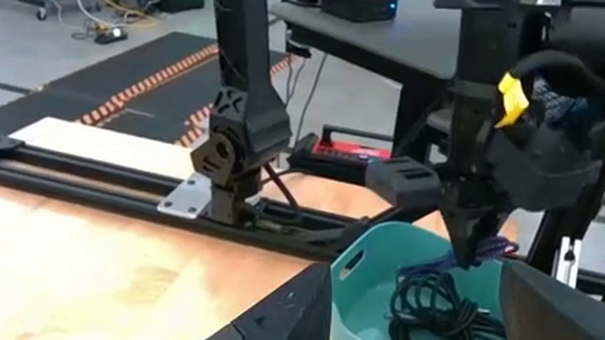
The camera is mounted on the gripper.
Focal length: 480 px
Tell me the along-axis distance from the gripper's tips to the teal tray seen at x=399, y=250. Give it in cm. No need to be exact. Estimated 35 centimeters.
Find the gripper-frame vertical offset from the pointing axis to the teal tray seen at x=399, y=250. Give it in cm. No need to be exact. It's 16 centimeters down.
